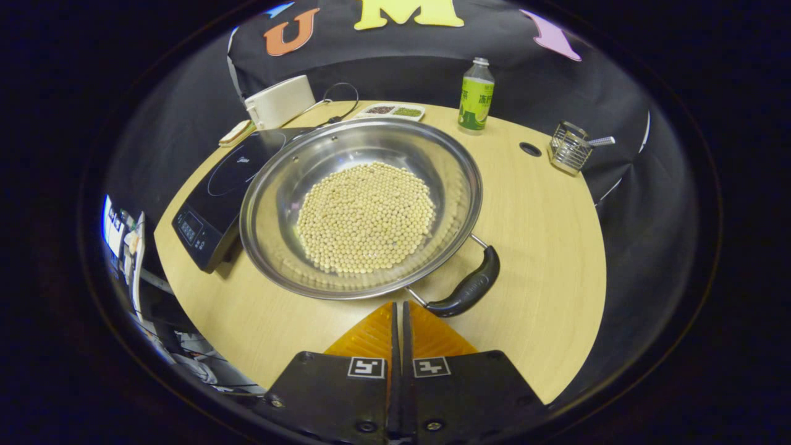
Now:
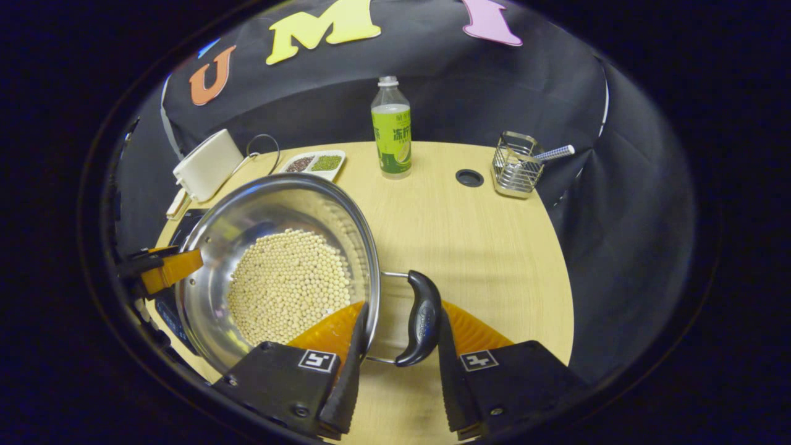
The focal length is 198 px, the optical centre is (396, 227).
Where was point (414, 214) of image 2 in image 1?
[486, 162]
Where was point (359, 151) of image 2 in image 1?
[434, 111]
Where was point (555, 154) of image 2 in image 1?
[601, 141]
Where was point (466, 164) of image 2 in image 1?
[528, 140]
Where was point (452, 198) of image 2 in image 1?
[516, 160]
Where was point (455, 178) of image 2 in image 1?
[518, 147]
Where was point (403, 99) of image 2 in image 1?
[490, 77]
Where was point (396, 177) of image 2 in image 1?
[471, 133]
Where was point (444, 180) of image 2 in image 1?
[509, 145]
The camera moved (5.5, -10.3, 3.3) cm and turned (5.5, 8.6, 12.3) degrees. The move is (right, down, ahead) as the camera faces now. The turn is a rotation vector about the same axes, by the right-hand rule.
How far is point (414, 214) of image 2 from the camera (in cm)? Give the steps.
In image 1: (486, 162)
Lens distortion: too large to triangulate
Depth ≈ 31.2 cm
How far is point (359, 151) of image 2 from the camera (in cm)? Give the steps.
In image 1: (434, 111)
Lens distortion: too large to triangulate
Depth ≈ 44.4 cm
